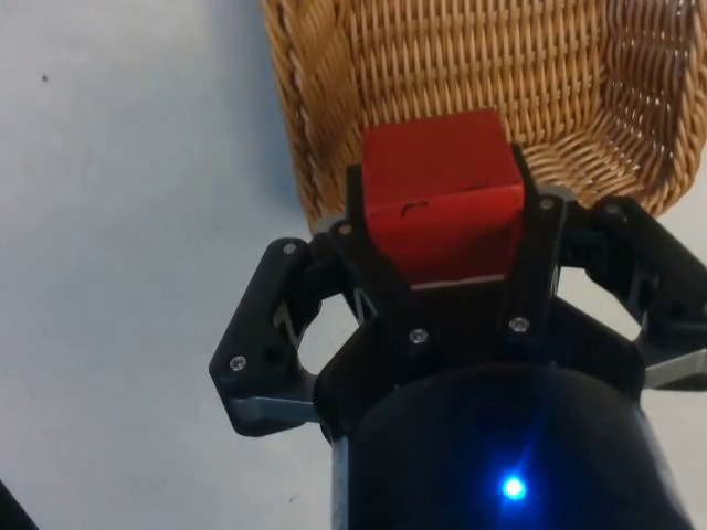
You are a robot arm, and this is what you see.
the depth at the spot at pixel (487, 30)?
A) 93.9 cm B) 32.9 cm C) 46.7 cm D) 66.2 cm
B)
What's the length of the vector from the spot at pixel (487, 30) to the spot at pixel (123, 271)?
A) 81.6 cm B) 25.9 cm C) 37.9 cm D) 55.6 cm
B)
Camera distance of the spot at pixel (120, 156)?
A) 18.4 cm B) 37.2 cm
B)
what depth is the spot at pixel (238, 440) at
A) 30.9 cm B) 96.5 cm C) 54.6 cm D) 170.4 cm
C)
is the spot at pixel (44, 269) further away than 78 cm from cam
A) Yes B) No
B)
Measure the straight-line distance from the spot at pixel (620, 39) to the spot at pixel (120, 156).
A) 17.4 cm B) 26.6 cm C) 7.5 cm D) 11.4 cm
B)
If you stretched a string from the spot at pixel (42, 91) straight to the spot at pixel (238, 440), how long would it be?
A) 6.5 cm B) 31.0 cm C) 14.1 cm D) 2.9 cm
B)
